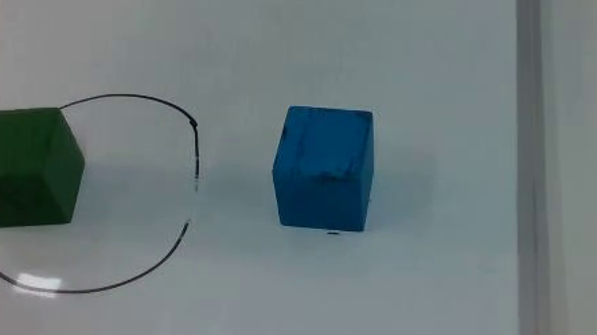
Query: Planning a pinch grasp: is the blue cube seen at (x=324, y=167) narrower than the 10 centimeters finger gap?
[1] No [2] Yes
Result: 2
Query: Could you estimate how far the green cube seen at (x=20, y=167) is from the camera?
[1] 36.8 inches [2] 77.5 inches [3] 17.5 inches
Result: 3
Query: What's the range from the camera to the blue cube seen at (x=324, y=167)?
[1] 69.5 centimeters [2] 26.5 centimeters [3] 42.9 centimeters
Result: 3
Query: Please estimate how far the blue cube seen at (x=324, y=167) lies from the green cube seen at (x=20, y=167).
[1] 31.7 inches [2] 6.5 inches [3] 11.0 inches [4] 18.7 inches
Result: 2
